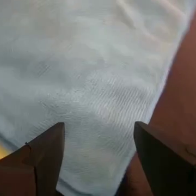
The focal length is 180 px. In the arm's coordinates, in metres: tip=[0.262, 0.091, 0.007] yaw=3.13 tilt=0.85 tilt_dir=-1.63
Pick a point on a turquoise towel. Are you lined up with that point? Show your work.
Turquoise towel: at (69, 71)
Spot straight below the gripper: (95, 134)
Offset right in the image ≈ -0.020 m
Offset up in the image ≈ 0.049 m
Image right, in the arm's axes = (cos(yaw), sin(yaw)) = (cos(3.13), sin(3.13)) = (-1.000, 0.012)
Image up, in the arm's axes = (-sin(yaw), cos(yaw)) = (-0.012, -1.000)
Move = offset right × image right + offset up × image up = -0.020 × (-1.000, 0.012) + 0.049 × (-0.012, -1.000) = (0.019, -0.049) m
Target = tip + move = (0.262, 0.091) + (0.019, -0.049) = (0.281, 0.042) m
Length of the move = √(0.019² + (-0.049)²) = 0.053 m
Lined up (within 0.02 m)? 0.053 ≥ 0.02, so no
